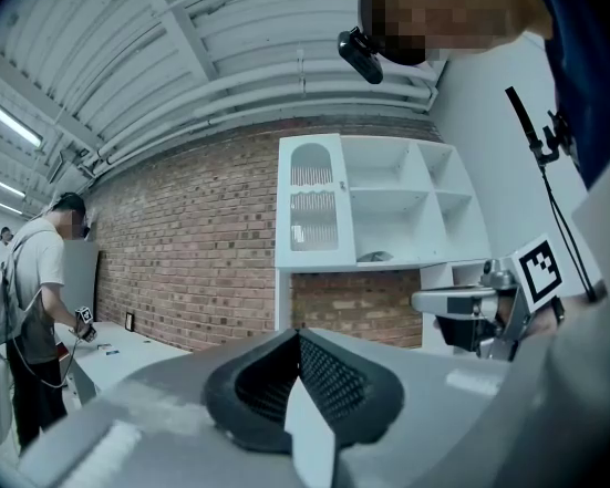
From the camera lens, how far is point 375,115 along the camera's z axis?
118.8 cm

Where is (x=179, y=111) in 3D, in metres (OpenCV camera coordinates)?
(-1.084, -1.191, 1.016)

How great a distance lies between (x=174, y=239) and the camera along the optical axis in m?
1.019

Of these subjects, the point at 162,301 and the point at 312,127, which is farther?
the point at 312,127

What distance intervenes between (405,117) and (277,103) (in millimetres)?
1121

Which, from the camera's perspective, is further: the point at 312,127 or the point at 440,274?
the point at 312,127

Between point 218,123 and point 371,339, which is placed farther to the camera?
point 218,123

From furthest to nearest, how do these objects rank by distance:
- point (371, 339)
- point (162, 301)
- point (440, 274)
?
point (162, 301) > point (371, 339) > point (440, 274)

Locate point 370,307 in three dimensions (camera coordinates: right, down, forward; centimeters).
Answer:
(35.2, 33.6, 84.5)

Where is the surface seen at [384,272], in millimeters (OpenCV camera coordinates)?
(439, 158, 880)

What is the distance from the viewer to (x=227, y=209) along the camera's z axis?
40.62 inches

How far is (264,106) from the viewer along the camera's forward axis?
1077 mm

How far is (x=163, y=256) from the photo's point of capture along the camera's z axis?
0.997 m

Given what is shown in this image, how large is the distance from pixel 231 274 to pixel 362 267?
0.727 meters

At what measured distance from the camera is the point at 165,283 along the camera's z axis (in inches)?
37.30

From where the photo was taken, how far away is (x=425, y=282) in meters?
0.738

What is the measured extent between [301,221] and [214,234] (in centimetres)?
67.6

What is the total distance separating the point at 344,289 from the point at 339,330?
22.1cm

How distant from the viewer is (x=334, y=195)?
655 mm

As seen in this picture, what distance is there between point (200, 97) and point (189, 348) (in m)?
1.917

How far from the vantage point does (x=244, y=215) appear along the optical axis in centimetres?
101.2

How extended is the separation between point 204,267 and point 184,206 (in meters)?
0.531

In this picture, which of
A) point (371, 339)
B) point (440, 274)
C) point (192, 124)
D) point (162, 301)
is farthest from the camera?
point (192, 124)
